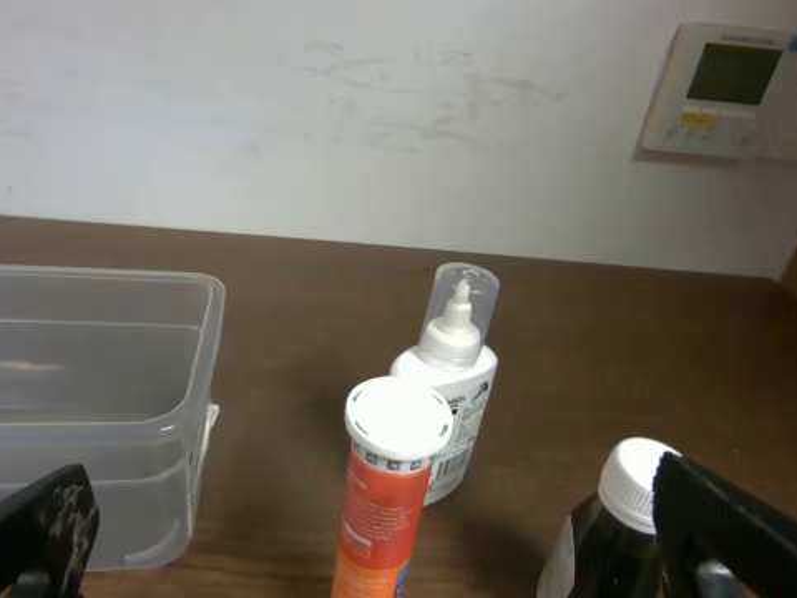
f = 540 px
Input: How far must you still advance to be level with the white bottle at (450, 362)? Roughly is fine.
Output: Approx. 15 centimeters.
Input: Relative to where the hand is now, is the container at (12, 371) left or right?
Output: Left.
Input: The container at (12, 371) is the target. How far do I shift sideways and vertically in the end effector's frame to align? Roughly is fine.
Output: 21 centimeters left, 10 centimeters down.
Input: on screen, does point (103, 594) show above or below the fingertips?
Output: Below.
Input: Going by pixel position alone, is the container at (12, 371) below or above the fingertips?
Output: Above.
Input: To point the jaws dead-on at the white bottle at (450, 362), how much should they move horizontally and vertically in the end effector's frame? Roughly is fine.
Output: 5 centimeters right, 7 centimeters down.
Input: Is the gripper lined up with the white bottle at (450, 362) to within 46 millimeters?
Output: No.
